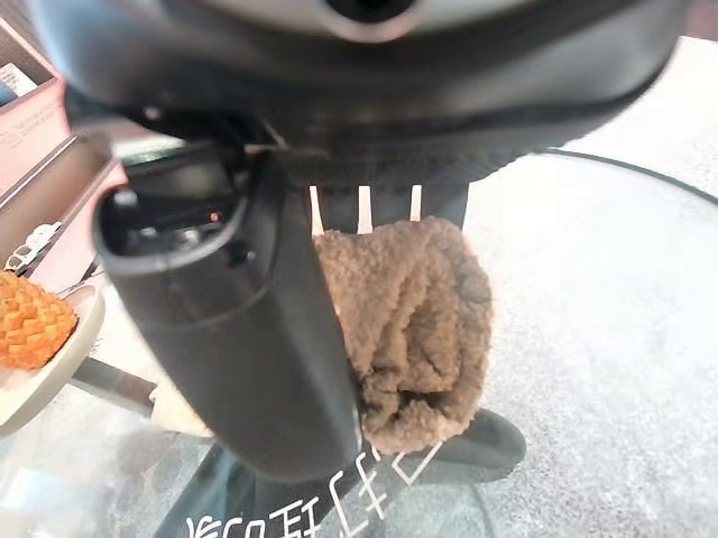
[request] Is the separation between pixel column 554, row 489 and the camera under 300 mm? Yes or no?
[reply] no
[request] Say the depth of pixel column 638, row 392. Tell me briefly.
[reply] It's roughly 395 mm from the lens.
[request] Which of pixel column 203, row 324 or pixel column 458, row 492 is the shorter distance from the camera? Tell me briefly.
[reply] I'd say pixel column 203, row 324.
